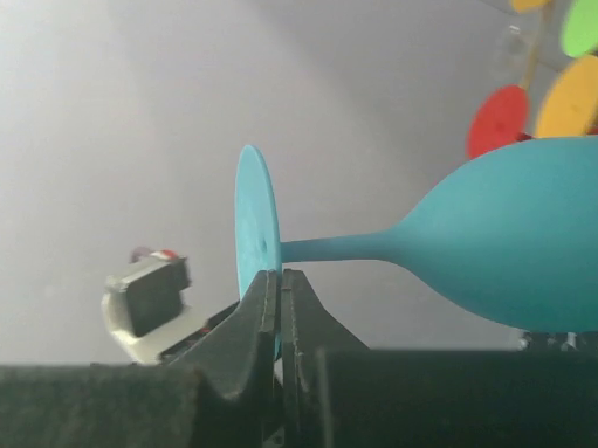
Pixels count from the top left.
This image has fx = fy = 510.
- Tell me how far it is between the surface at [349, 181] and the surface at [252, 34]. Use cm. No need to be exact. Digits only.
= 27
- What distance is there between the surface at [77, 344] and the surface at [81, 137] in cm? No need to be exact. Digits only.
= 30
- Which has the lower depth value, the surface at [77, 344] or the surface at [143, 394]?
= surface at [143, 394]
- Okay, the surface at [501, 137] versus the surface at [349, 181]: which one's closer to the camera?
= surface at [501, 137]
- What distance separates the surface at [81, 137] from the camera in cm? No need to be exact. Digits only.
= 72
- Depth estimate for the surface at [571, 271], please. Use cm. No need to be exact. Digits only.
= 17
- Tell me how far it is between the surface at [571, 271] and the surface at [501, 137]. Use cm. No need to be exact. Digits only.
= 29
